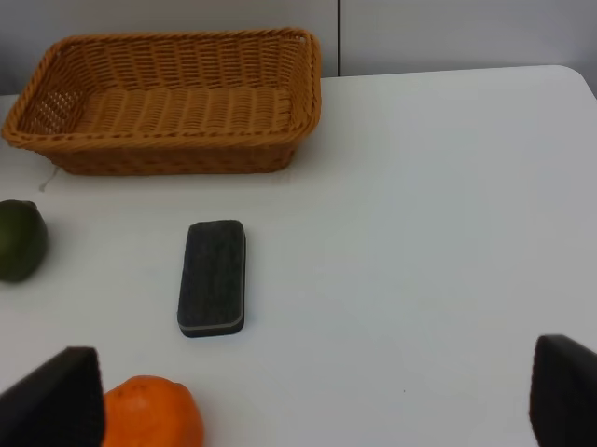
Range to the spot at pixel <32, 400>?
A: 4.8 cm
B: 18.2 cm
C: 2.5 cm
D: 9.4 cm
D
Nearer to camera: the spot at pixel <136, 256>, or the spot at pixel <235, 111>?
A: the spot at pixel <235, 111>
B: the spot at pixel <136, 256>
B
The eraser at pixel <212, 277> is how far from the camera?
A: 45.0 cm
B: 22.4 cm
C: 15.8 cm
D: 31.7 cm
A
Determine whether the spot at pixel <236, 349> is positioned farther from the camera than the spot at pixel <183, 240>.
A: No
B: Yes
A
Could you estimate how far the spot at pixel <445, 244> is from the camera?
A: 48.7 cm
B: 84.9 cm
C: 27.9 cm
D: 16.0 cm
A
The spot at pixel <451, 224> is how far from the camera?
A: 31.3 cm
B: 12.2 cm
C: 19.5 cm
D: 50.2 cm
D
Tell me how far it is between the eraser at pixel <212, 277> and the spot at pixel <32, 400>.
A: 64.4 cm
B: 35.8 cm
B
